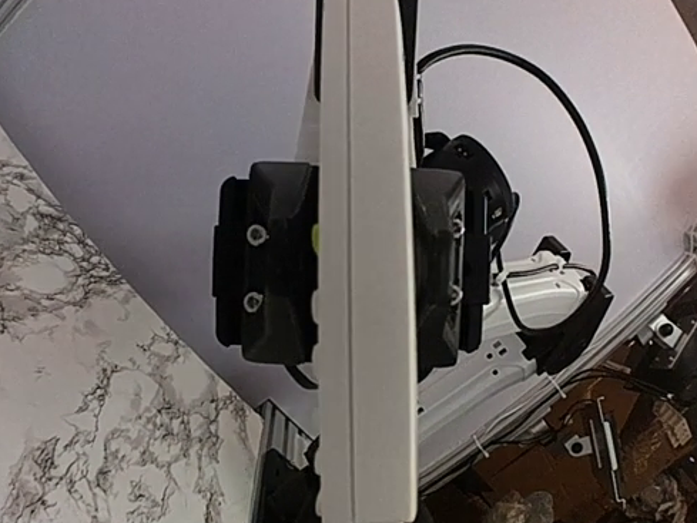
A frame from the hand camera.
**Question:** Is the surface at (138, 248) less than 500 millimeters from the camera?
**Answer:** no

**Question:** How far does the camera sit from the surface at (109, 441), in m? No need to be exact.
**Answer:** about 0.38 meters

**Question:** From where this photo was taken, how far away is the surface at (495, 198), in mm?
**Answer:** about 248 millimeters

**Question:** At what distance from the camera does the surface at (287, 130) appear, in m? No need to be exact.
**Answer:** about 0.62 meters

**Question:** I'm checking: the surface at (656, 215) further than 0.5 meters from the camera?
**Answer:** yes

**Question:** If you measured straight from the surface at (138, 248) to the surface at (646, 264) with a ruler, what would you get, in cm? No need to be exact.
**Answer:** about 80 centimeters

